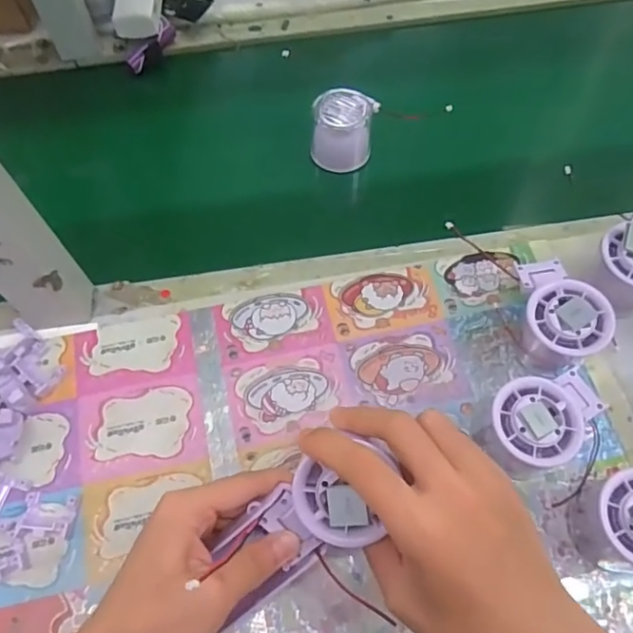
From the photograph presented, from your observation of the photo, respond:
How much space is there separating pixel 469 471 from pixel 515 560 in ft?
0.141

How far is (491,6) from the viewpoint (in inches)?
25.11

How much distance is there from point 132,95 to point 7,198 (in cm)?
33.0

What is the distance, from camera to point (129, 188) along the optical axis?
66.5cm

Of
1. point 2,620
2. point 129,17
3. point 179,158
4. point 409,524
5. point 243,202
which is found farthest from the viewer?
point 243,202

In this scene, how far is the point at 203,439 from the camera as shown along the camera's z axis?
1.337ft

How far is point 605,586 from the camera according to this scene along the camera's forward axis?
36.4 centimetres

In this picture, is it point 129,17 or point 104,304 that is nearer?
point 104,304

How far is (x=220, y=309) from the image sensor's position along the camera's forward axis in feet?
1.474

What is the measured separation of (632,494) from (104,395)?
0.366 meters

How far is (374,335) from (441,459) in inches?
7.14

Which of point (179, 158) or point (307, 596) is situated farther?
point (179, 158)

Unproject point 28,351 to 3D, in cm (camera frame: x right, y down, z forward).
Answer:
(-22.0, 2.7, 42.3)

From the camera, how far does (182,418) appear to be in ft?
1.357

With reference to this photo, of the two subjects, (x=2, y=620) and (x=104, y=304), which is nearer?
(x=2, y=620)

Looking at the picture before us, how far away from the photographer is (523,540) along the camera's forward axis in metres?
0.259

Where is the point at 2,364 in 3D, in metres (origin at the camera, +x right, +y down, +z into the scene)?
(-0.229, 0.035, 0.405)

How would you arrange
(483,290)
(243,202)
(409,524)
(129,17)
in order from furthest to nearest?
(243,202) → (129,17) → (483,290) → (409,524)

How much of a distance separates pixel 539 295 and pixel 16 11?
61.2 cm

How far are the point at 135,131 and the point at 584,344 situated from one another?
525 millimetres

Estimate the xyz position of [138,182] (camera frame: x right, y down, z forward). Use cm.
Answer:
(-21.4, -16.2, 66.8)

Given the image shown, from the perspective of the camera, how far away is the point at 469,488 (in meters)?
0.263

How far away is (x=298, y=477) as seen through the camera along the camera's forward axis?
0.297 m
